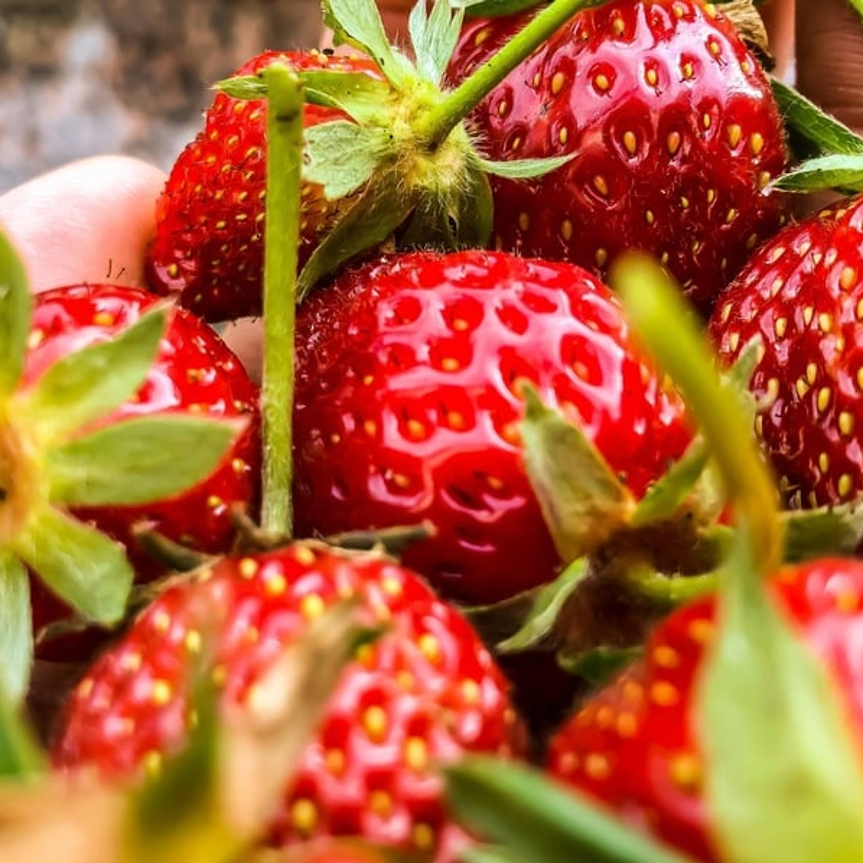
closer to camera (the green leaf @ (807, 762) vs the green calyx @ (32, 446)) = the green leaf
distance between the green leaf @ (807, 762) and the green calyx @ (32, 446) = 6.0 centimetres
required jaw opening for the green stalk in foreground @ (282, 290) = 0.2 centimetres
